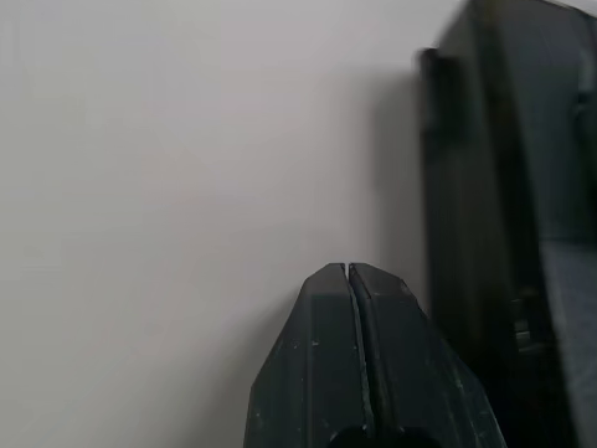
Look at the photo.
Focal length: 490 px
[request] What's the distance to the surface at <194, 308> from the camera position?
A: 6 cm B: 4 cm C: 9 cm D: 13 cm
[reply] C: 9 cm
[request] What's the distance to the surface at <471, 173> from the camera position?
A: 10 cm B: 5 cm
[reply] A: 10 cm
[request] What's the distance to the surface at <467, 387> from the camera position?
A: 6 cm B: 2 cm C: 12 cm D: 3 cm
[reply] A: 6 cm
